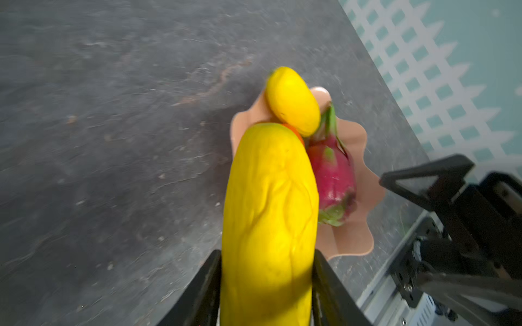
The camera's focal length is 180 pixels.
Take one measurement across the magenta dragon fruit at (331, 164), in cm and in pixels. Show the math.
Physical size ≈ 17.1 cm
Endpoints: (323, 114), (341, 224)
Apparent size = √((341 − 323)² + (224 − 114)²) = 111 px
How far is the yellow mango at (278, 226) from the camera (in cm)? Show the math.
Physical size ≈ 3.9 cm
Endpoints: (223, 223), (316, 228)
Apparent size = √((316 − 223)² + (228 − 223)²) = 93 px
Distance = focal length × physical size ÷ apparent size = 180 × 3.9 ÷ 93 = 7.5 cm
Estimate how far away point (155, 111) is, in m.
0.25
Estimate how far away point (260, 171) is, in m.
0.08
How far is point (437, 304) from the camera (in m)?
0.35
